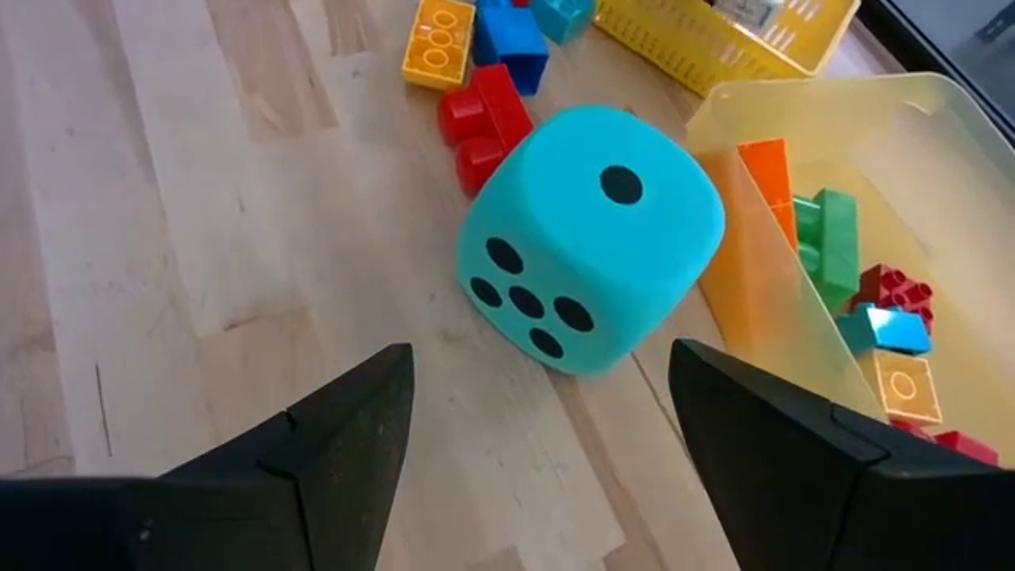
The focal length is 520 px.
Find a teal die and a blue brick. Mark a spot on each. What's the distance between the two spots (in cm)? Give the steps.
Teal die: at (590, 237), depth ≈ 17.3 cm
Blue brick: at (509, 42), depth ≈ 27.7 cm
Gap across the image ≈ 11.8 cm
Depth gap = 27.7 - 17.3 = 10.4 cm
Straight-line distance = √(gap across the image² + depth gap²) = √(11.8² + 10.4²) = 15.7 cm
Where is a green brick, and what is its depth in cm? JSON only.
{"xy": [827, 214], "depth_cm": 27.2}
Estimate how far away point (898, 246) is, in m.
0.32
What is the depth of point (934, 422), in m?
0.24
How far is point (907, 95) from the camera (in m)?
0.30
